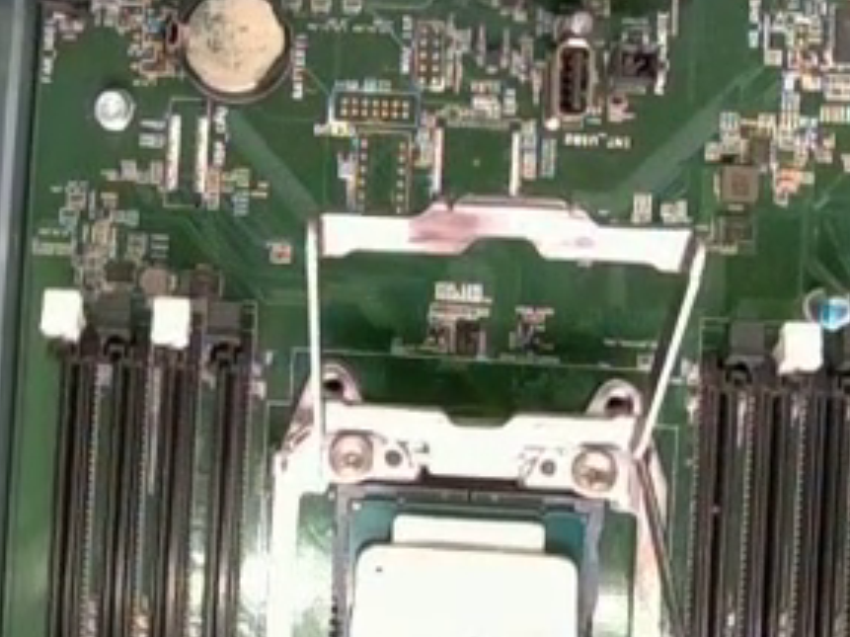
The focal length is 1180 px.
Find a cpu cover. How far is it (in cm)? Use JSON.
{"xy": [507, 232], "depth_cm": 22.6}
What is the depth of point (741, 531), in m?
0.224
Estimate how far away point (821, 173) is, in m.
0.229
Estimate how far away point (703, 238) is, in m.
0.228
